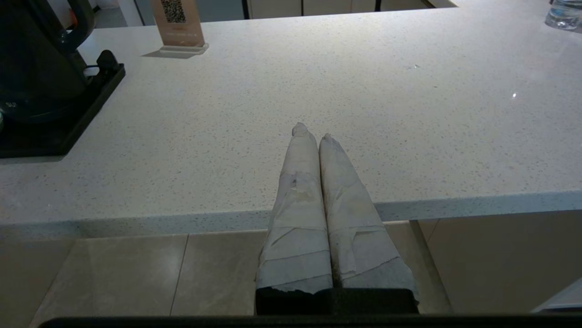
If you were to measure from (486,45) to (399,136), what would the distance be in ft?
1.226

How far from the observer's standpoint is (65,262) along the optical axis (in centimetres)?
123.6

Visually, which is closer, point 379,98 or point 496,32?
point 379,98

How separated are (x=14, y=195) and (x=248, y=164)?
0.975ft

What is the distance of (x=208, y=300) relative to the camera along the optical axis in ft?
3.642

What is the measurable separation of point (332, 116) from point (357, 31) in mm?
329

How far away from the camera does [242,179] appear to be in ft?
1.217

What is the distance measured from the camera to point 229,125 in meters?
0.447

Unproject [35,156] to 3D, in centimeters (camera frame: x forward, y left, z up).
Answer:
(41.8, 36.6, 1.7)

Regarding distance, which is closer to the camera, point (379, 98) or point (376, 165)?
point (376, 165)

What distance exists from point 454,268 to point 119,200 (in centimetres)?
105.6

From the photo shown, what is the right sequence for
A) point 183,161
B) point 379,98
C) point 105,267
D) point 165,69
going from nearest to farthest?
point 183,161
point 379,98
point 165,69
point 105,267

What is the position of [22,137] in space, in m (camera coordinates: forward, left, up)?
(0.436, 0.400, 0.045)

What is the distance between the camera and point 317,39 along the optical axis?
25.45 inches

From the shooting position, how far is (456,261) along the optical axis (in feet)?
3.254

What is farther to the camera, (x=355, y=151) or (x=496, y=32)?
(x=496, y=32)

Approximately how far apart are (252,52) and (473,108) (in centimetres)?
42.9

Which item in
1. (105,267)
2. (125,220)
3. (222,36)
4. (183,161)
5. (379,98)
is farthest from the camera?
(105,267)

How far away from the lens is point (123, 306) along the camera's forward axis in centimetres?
110.9

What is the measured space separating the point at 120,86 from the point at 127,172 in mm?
245

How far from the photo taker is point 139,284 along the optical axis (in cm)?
116.5

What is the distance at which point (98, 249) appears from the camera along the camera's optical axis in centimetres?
127.6

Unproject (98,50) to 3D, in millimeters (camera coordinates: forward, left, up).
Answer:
(657, 434, 264)
